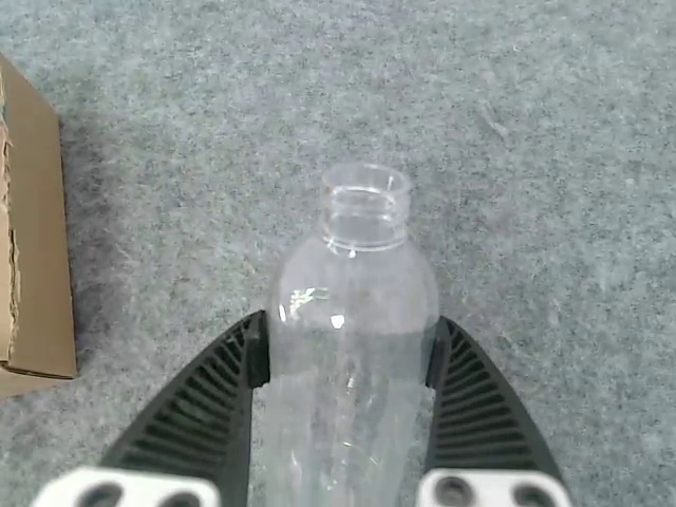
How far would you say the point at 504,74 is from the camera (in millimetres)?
301

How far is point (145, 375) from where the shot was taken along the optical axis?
230 mm

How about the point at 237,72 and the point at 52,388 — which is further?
the point at 237,72

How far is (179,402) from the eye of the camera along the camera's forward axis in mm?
96

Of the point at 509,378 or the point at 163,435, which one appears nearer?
the point at 163,435

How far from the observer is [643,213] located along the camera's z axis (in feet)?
0.858

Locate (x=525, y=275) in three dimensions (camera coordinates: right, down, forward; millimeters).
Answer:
(92, 11, 248)

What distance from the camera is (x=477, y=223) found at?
260 millimetres

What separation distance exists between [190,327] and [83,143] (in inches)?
5.39

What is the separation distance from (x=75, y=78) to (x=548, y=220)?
30.1cm

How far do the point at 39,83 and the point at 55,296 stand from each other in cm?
16.0

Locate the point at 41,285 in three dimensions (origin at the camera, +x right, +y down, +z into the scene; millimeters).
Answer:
(-138, 14, 215)

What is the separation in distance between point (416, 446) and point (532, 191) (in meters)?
0.155

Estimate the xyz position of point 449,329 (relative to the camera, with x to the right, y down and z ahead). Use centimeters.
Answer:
(2.8, 2.0, 13.1)

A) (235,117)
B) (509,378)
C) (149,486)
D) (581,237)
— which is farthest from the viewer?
(235,117)

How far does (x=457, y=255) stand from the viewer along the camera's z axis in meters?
0.253

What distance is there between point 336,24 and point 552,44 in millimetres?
142

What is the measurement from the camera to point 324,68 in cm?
30.4

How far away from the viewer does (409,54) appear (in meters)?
0.308

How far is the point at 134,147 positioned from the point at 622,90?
29.8 cm

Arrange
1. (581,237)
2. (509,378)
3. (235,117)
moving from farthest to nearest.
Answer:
(235,117), (581,237), (509,378)

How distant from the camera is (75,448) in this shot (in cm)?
21.7

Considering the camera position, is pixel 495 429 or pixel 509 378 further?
pixel 509 378
